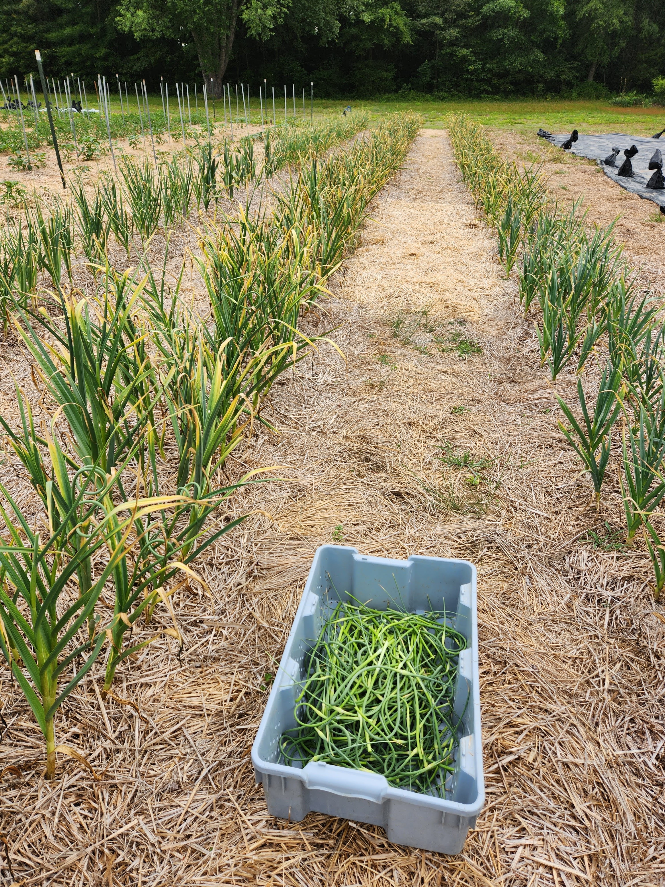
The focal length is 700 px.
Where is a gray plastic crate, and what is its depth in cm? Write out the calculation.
Location: (364, 785)
Opposite edges: (374, 822), (382, 559)
Size in pixels = sqrt((382 - 374)**2 + (822 - 559)**2) = 263 px
True size ~ 55.1 cm
Distance from the camera = focal length * true size / size in pixels = 700 * 55.1 / 263 = 146.7 cm
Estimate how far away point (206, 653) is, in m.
1.802
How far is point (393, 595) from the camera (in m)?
1.882
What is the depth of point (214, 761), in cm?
156.6
